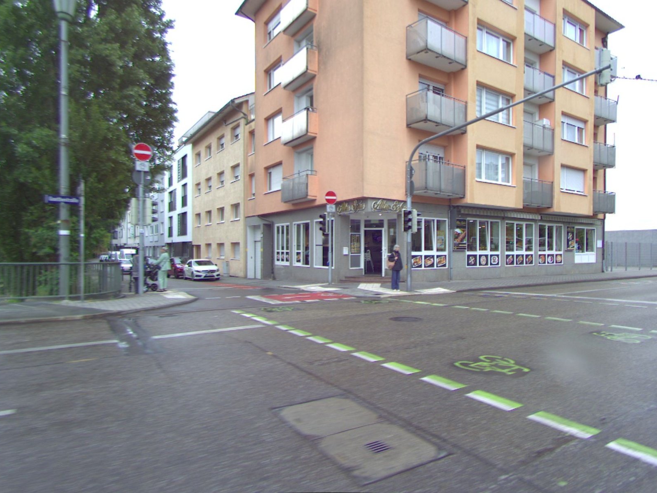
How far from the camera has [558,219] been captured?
25.4 m

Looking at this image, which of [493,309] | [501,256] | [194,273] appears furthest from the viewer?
[194,273]

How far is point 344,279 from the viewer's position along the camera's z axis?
59.5ft

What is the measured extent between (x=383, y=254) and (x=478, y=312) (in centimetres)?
927

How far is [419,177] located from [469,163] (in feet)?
10.9

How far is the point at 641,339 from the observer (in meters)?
6.73

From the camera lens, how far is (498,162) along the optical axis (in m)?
20.7

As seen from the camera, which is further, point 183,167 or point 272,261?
point 183,167

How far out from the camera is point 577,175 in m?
25.1

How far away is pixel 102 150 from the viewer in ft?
45.7

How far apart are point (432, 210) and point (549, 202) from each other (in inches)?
342

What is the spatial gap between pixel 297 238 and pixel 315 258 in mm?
2547

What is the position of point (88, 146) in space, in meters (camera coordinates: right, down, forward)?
(-8.01, -3.22, 13.63)

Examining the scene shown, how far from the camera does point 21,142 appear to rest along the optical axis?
1275 centimetres

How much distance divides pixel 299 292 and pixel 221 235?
19.4 meters

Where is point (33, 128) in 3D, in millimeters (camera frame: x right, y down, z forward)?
(-9378, -3603, 12984)

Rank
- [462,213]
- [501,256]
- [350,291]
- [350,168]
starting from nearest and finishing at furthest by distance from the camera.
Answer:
[350,291]
[350,168]
[462,213]
[501,256]

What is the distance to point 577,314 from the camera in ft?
30.4

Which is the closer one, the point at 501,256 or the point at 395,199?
the point at 395,199

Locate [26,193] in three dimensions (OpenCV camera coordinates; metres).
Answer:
(-11.39, -1.91, 15.37)

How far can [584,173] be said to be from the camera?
25.2 metres

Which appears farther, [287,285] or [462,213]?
[462,213]

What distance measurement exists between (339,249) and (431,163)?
5.44 m
